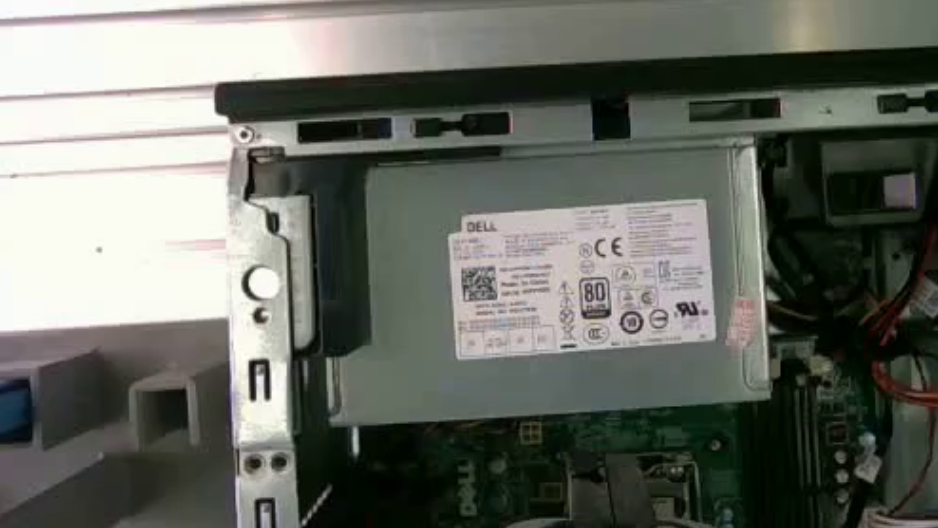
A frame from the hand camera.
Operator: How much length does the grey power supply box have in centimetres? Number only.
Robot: 11.7
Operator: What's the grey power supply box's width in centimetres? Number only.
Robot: 7.6
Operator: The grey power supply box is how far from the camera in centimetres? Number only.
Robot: 22.3
